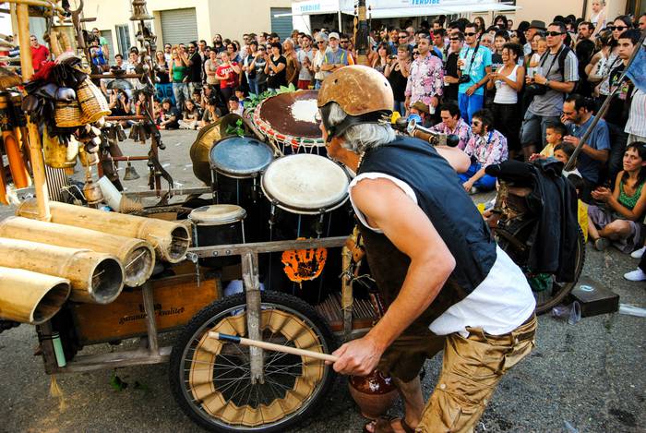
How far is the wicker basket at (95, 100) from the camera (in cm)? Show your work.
Edge pixels: (84, 79), (98, 121)
Physical size ≈ 22.6 cm
Apparent size = √((98 − 84)² + (121 − 79)²) = 44 px
Focal length ≈ 530 px
Depth = focal length × physical size ÷ apparent size = 530 × 22.6 ÷ 44 = 272.2 cm
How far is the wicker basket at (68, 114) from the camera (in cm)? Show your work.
Edge pixels: (53, 115), (82, 115)
Physical size ≈ 14.6 cm
Apparent size = 82 − 53 = 29 px
Depth = focal length × physical size ÷ apparent size = 530 × 14.6 ÷ 29 = 266.8 cm
